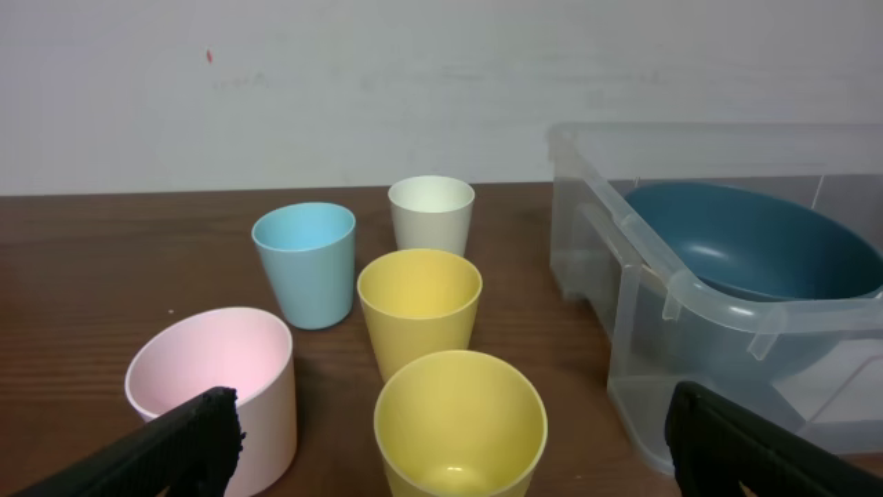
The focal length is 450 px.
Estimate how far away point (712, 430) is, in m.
0.071
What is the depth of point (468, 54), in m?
0.523
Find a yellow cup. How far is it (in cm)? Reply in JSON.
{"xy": [418, 285], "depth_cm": 31.8}
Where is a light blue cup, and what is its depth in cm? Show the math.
Location: (305, 234)
Endpoints: (304, 203), (304, 327)
Apparent span = 327 - 203 = 124 px
True span ≈ 9.9 cm
Depth = focal length × true span / apparent span = 450 × 9.9 / 124 = 35.9 cm
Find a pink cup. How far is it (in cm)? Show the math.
Location: (225, 347)
Endpoints: (168, 328), (295, 447)
Apparent span = √((295 - 168)² + (447 - 328)²) = 174 px
True span ≈ 9.6 cm
Depth = focal length × true span / apparent span = 450 × 9.6 / 174 = 24.8 cm
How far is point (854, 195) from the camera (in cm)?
44.2
